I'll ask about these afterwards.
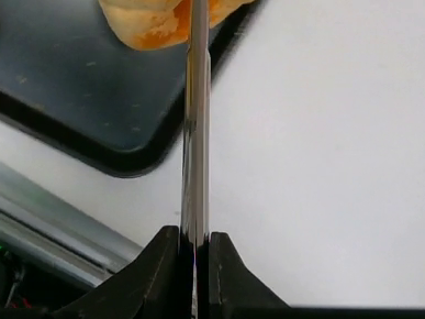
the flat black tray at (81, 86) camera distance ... 0.337 m.
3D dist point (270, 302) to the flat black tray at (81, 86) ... 0.291 m.
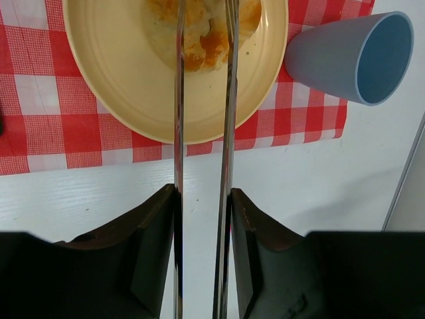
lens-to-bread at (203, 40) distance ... 0.223 m.
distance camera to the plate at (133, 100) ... 0.228 m.
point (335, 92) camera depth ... 0.256 m.
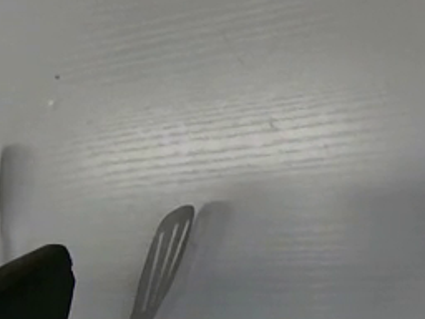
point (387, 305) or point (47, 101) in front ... Point (387, 305).
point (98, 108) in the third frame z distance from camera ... 0.347 m.
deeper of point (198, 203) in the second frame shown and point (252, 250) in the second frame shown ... Point (198, 203) in the second frame shown.
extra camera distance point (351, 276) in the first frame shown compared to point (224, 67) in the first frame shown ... 0.100 m.
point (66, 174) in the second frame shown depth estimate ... 0.240 m.
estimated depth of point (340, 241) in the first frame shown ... 0.441 m.
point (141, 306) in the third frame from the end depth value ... 0.078 m.
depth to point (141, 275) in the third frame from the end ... 0.098 m.
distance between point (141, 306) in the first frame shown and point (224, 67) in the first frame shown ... 0.301 m.
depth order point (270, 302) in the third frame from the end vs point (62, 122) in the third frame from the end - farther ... Point (62, 122) in the third frame from the end.
